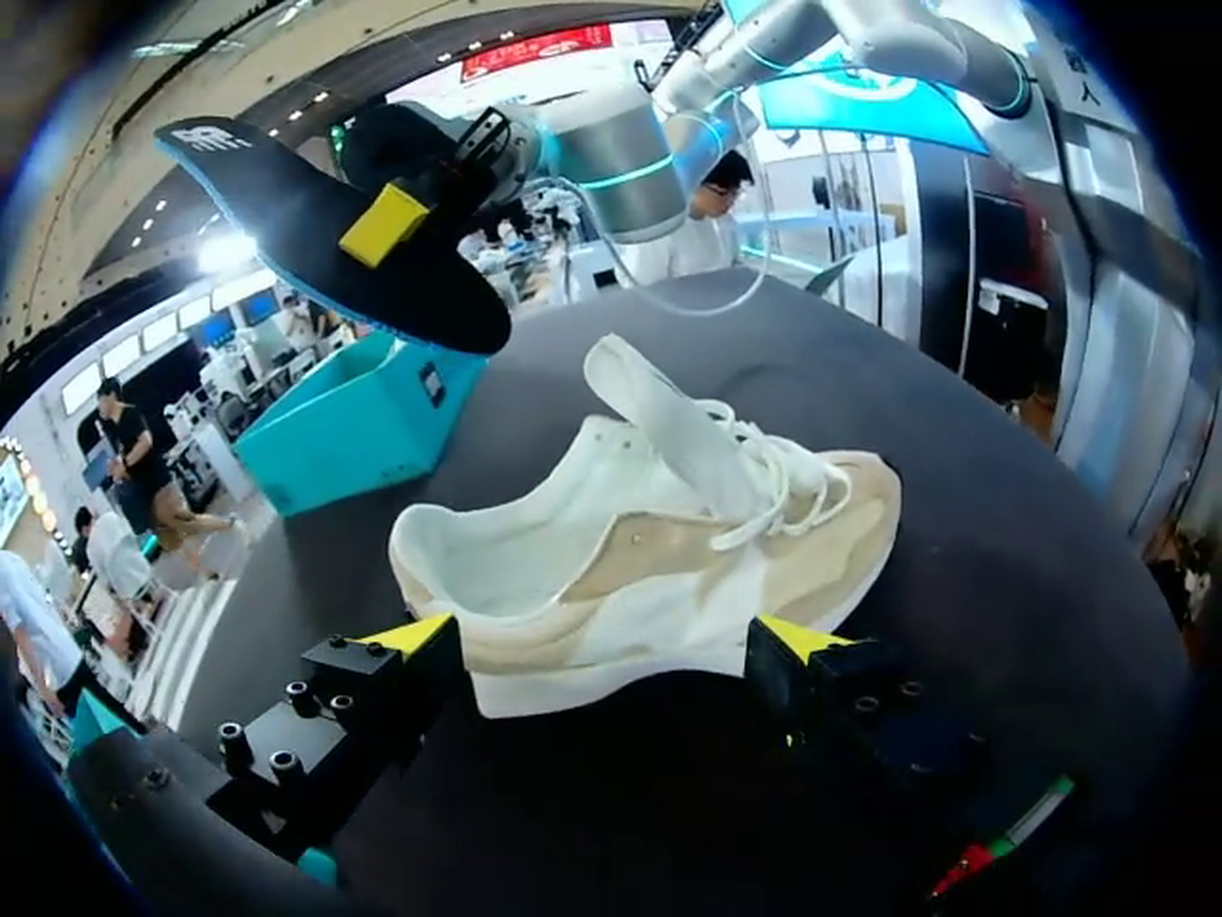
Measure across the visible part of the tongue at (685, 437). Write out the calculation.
Physical size ~ 9.4 cm
Opposite edges: (594, 345), (757, 511)
Size in pixels = sqrt((757 - 594)**2 + (511 - 345)**2) = 233 px
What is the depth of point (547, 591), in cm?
18.8
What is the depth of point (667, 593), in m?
0.16
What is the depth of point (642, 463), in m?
0.21
